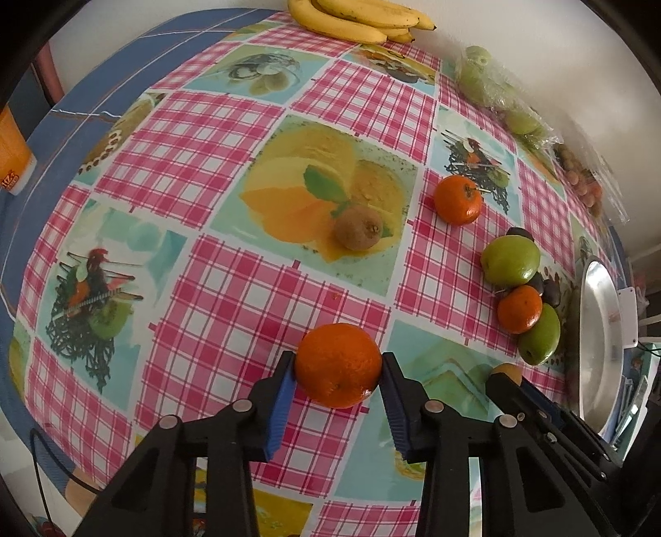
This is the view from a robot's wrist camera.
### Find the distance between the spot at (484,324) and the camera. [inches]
6.3 inches.

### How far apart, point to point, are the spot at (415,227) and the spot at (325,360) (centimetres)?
11.3 centimetres.

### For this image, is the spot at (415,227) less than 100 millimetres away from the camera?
No.

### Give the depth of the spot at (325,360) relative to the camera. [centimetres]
9.8 centimetres.

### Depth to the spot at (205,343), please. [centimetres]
11.9 centimetres.

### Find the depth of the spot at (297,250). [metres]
0.142 metres.

